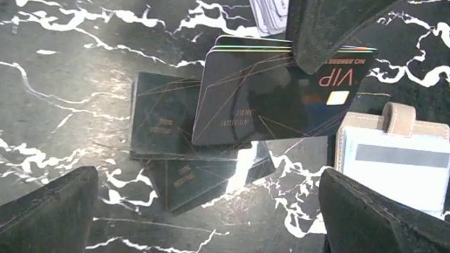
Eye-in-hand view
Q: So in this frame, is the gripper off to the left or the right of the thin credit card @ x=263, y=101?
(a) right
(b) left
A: (b)
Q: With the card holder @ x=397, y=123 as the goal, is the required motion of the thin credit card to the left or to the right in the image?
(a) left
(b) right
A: (b)
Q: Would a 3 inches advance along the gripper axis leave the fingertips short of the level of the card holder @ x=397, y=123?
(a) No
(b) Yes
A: (b)
